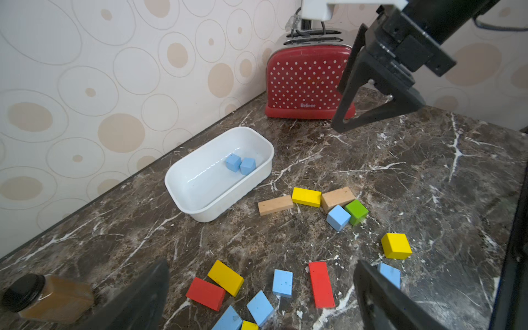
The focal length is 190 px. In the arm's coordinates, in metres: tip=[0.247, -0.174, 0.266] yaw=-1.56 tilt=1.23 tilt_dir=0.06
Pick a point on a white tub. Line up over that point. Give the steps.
White tub: pixel (206, 188)
Where the gripper would land: (285, 323)
Error right in the image ≈ -0.176 m
Error up in the image ≈ 0.251 m
Image right, in the arm's axes = (cos(yaw), sin(yaw)) = (cos(-1.56), sin(-1.56)) = (0.011, -1.000)
Image up, in the arm's axes = (-sin(yaw), cos(yaw)) = (1.000, 0.011)
Move = error right × image right + error up × image up = -0.176 × (0.011, -1.000) + 0.251 × (1.000, 0.011) = (0.249, 0.179) m
Goal = tip + move = (0.247, -0.174) + (0.249, 0.179) = (0.496, 0.005) m
Distance to move = √(0.249² + 0.179²) = 0.307 m
Lined up before moving (within 0.02 m)? 0.307 ≥ 0.02, so no
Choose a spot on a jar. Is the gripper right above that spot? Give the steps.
Jar: pixel (50, 298)
Where the gripper would land: (285, 323)
Error right in the image ≈ -0.343 m
Error up in the image ≈ 0.025 m
Image right, in the arm's axes = (cos(yaw), sin(yaw)) = (cos(-1.56), sin(-1.56)) = (0.011, -1.000)
Image up, in the arm's axes = (-sin(yaw), cos(yaw)) = (1.000, 0.011)
Move = error right × image right + error up × image up = -0.343 × (0.011, -1.000) + 0.025 × (1.000, 0.011) = (0.021, 0.343) m
Goal = tip + move = (0.247, -0.174) + (0.021, 0.343) = (0.268, 0.169) m
Distance to move = √(0.021² + 0.343²) = 0.344 m
Lined up (within 0.02 m)? 0.344 ≥ 0.02, so no
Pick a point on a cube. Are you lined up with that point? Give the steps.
Cube: pixel (395, 243)
Where the gripper would land: (285, 323)
Error right in the image ≈ 0.191 m
Error up in the image ≈ 0.093 m
Image right, in the arm's axes = (cos(yaw), sin(yaw)) = (cos(-1.56), sin(-1.56)) = (0.011, -1.000)
Image up, in the arm's axes = (-sin(yaw), cos(yaw)) = (1.000, 0.011)
Move = error right × image right + error up × image up = 0.191 × (0.011, -1.000) + 0.093 × (1.000, 0.011) = (0.095, -0.190) m
Goal = tip + move = (0.247, -0.174) + (0.095, -0.190) = (0.342, -0.364) m
Distance to move = √(0.095² + (-0.190)²) = 0.212 m
Lined up (within 0.02 m)? 0.212 ≥ 0.02, so no
